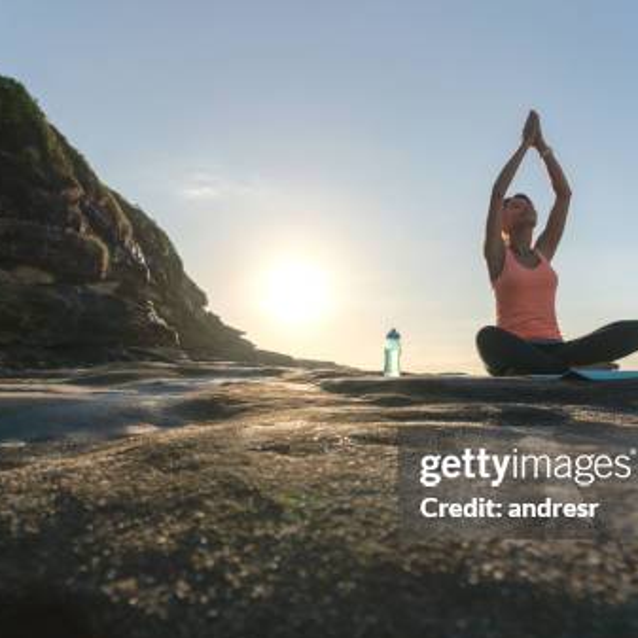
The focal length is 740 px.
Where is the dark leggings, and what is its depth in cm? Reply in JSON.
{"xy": [559, 351], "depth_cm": 368.1}
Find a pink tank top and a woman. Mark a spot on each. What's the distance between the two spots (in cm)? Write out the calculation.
Pink tank top: pixel (527, 300), depth ≈ 387.2 cm
Woman: pixel (538, 283), depth ≈ 388.1 cm
Offset across the image ≈ 10.9 cm
Depth offset = 388.1 − 387.2 = 0.9 cm
Total distance = √(offset across the image² + depth offset²) = √(10.9² + 0.9²) = 10.9 cm
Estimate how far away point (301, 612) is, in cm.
124.8
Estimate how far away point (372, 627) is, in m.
1.222
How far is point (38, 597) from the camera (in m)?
1.318
